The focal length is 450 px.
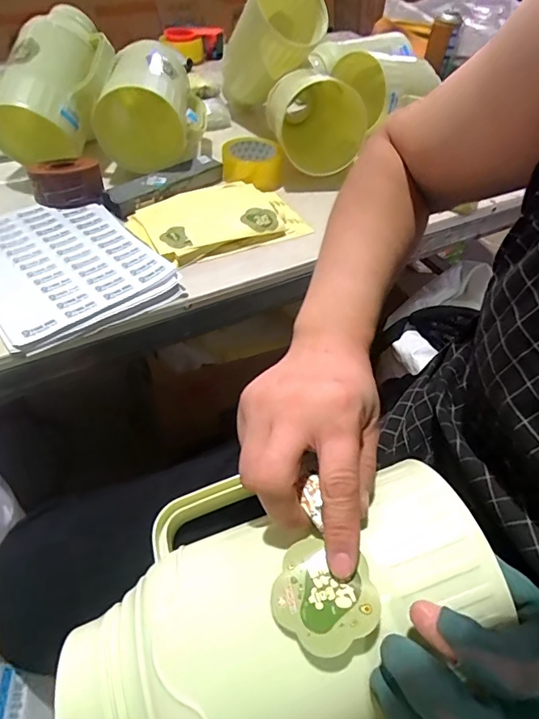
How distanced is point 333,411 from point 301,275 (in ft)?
1.32

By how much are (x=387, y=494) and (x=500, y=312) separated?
12.9 cm

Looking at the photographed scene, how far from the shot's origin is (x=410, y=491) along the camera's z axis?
28.3 centimetres

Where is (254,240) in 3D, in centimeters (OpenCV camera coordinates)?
(-2.2, -17.1, 65.0)

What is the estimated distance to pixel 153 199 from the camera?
689mm

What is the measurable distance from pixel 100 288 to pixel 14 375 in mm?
139

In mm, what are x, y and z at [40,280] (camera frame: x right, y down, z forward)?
(-280, -97, 552)

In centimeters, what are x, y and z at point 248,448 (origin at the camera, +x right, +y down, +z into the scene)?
(-1.3, 5.4, 27.3)

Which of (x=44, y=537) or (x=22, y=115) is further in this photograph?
(x=22, y=115)

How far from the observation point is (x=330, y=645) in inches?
8.76

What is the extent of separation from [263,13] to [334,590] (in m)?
0.91

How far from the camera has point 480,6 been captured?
124.9cm

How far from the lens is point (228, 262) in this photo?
2.085 feet

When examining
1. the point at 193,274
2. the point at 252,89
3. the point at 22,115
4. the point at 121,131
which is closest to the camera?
the point at 193,274

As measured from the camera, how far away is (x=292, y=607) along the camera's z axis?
9.16 inches

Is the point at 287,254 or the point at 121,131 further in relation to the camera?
the point at 121,131

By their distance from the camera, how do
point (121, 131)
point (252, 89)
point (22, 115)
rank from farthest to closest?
point (252, 89)
point (121, 131)
point (22, 115)

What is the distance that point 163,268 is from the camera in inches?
22.42

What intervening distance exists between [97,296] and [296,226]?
1.033 ft

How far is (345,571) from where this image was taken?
234 millimetres

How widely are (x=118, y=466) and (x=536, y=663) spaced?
0.98 meters

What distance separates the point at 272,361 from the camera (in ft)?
2.89

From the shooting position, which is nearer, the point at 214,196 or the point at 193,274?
the point at 193,274
